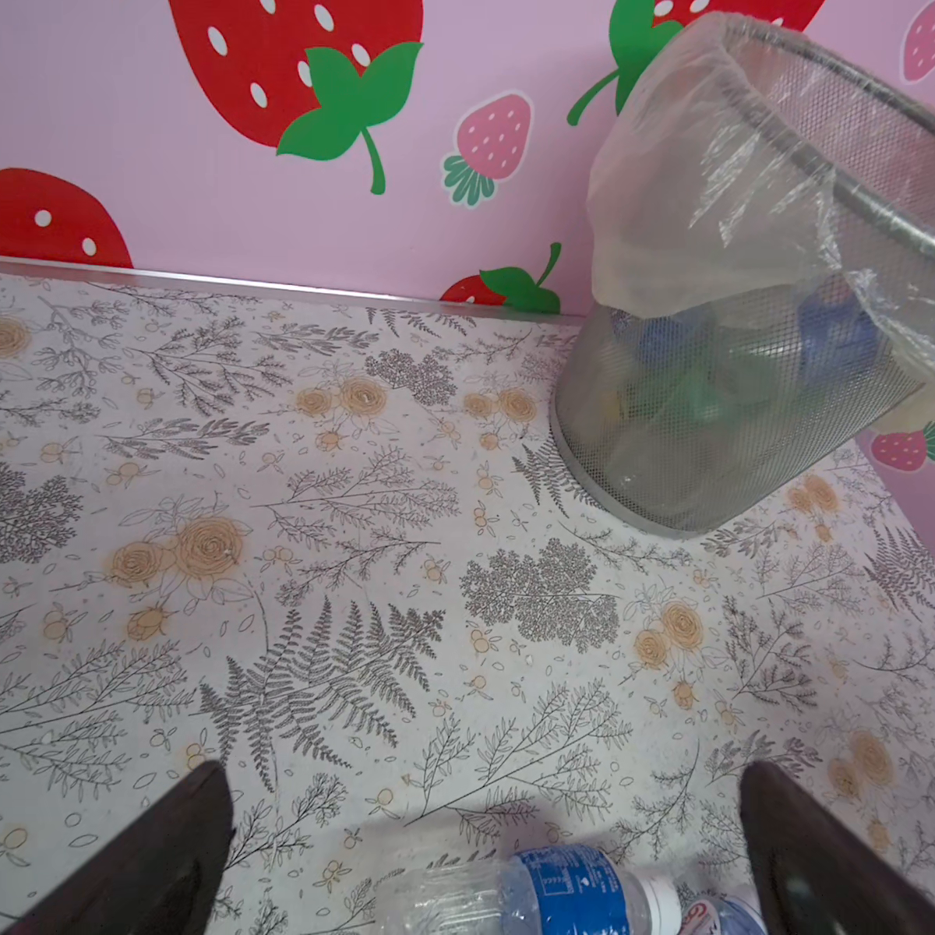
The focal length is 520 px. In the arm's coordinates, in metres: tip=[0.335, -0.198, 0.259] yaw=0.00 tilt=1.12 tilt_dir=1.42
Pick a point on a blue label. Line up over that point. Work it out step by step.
Blue label: at (582, 901)
Where the gripper would land: (356, 855)
Offset right in the picture ≈ 0.106 m
Offset up in the picture ≈ -0.019 m
Picture right, in the arm's axes = (cos(yaw), sin(yaw)) = (cos(0.00), sin(0.00)) = (1.000, 0.000)
Picture up, in the arm's axes = (-sin(yaw), cos(yaw)) = (0.000, 1.000)
Move = offset right * picture right + offset up * picture up = 0.106 * (1.000, 0.000) + (-0.019) * (0.000, 1.000) = (0.106, -0.019) m
New position = tip + move = (0.335, -0.198) + (0.106, -0.019) = (0.441, -0.217) m
Distance to move = sqrt(0.106^2 + (-0.019)^2) = 0.108 m
Already lined up (within 0.02 m)? 0.108 >= 0.02, so no
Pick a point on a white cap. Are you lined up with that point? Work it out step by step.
White cap: at (654, 887)
Where the gripper would land: (356, 855)
Offset right in the picture ≈ 0.159 m
Offset up in the picture ≈ -0.014 m
Picture right, in the arm's axes = (cos(yaw), sin(yaw)) = (cos(0.00), sin(0.00)) = (1.000, 0.000)
Picture up, in the arm's axes = (-sin(yaw), cos(yaw)) = (0.000, 1.000)
Move = offset right * picture right + offset up * picture up = 0.159 * (1.000, 0.000) + (-0.014) * (0.000, 1.000) = (0.159, -0.014) m
New position = tip + move = (0.335, -0.198) + (0.159, -0.014) = (0.494, -0.212) m
Distance to move = sqrt(0.159^2 + (-0.014)^2) = 0.160 m
Lined up (within 0.02 m)? 0.160 >= 0.02, so no
